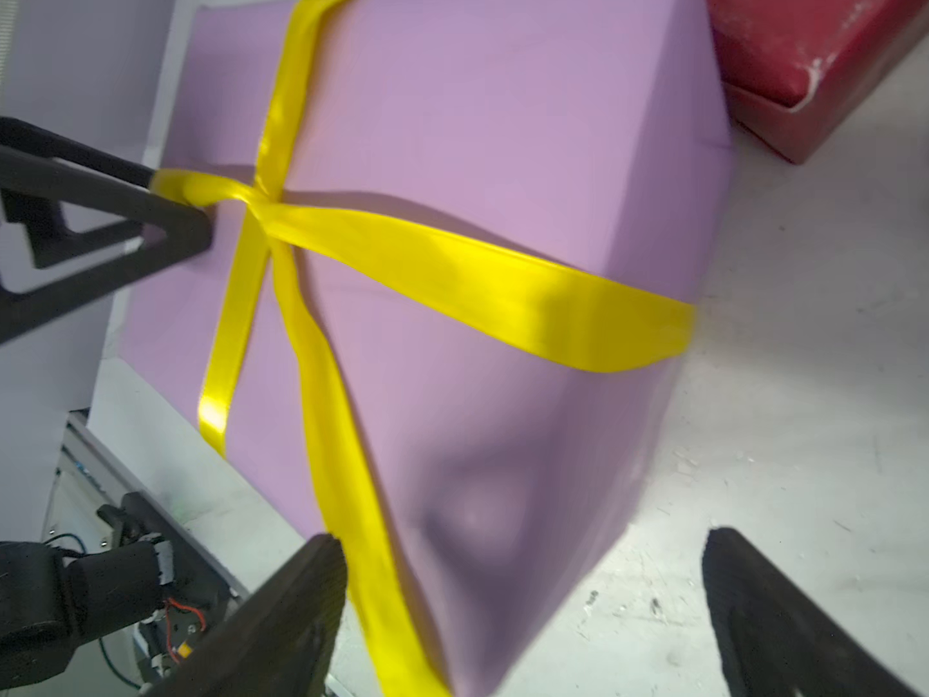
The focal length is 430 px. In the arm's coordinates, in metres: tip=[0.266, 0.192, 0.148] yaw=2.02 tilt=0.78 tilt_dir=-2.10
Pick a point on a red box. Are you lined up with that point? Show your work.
Red box: pixel (824, 1)
Going straight down, the gripper lands at: (653, 461)
Error right in the image: about 0.074 m
Error up in the image: about 0.141 m
Image right, in the arm's axes = (cos(yaw), sin(yaw)) = (cos(2.02), sin(2.02)) = (-0.434, 0.901)
Image up, in the arm's axes = (-sin(yaw), cos(yaw)) = (-0.901, -0.434)
Move = error right * image right + error up * image up = 0.074 * (-0.434, 0.901) + 0.141 * (-0.901, -0.434) = (-0.159, 0.005) m
New position = tip + move = (0.266, 0.192) + (-0.159, 0.005) = (0.107, 0.197) m
Distance to move = sqrt((-0.159)^2 + 0.005^2) = 0.159 m
Lined up (within 0.02 m)? 0.159 >= 0.02, so no
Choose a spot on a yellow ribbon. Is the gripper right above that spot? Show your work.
Yellow ribbon: pixel (575, 318)
Going straight down, the gripper lands at: (653, 461)
Error right in the image: about 0.015 m (measured in the arm's xy plane; from this camera angle, the point appears left of the landing spot)
Error up in the image: about 0.049 m
Image right, in the arm's axes = (cos(yaw), sin(yaw)) = (cos(2.02), sin(2.02)) = (-0.434, 0.901)
Image up, in the arm's axes = (-sin(yaw), cos(yaw)) = (-0.901, -0.434)
Move = error right * image right + error up * image up = 0.015 * (-0.434, 0.901) + 0.049 * (-0.901, -0.434) = (-0.051, -0.008) m
New position = tip + move = (0.266, 0.192) + (-0.051, -0.008) = (0.215, 0.184) m
Distance to move = sqrt((-0.051)^2 + (-0.008)^2) = 0.052 m
Lined up (within 0.02 m)? 0.052 >= 0.02, so no
